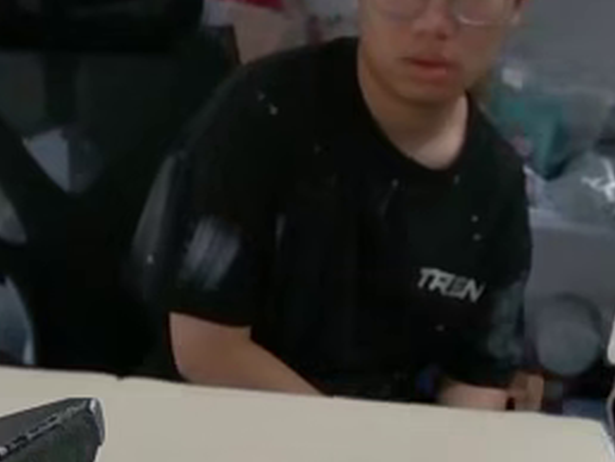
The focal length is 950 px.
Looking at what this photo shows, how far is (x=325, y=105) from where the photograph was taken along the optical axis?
0.951 meters

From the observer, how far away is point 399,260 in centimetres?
97.3

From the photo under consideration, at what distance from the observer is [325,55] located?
974 mm

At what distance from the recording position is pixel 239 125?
94.4 centimetres

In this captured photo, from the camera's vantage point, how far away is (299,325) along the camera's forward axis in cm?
97.4

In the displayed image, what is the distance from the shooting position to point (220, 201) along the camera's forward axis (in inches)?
37.05

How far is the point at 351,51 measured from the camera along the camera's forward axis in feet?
3.200

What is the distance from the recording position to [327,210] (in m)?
0.950
